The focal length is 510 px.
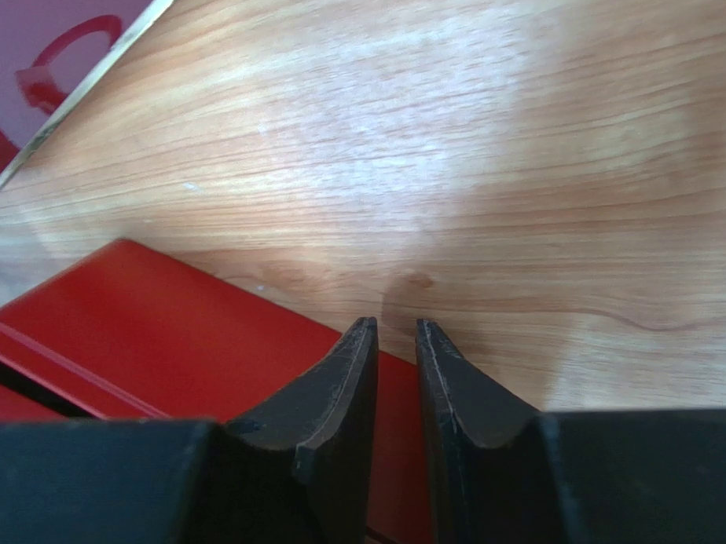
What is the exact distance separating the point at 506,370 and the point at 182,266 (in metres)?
0.121

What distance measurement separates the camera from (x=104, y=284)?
0.591 ft

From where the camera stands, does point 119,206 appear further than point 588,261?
Yes

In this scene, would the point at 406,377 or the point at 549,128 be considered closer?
the point at 549,128

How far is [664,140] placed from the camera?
9.1 centimetres

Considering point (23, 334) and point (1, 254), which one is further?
point (1, 254)

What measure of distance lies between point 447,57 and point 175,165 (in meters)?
0.100

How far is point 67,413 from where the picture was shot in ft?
0.553

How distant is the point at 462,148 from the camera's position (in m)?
0.113

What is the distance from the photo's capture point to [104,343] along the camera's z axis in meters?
0.161

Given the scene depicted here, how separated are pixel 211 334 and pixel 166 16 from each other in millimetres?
92

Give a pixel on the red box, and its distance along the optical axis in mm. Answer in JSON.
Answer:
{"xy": [142, 333], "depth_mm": 165}

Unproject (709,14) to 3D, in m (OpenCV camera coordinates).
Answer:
(0.056, -0.042, 0.078)

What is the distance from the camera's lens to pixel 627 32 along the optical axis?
0.085 metres

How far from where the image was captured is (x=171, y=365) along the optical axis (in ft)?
0.514

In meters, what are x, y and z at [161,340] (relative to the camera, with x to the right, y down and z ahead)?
(-0.063, 0.021, 0.163)

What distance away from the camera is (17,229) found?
24.9cm

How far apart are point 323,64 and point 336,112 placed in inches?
0.44
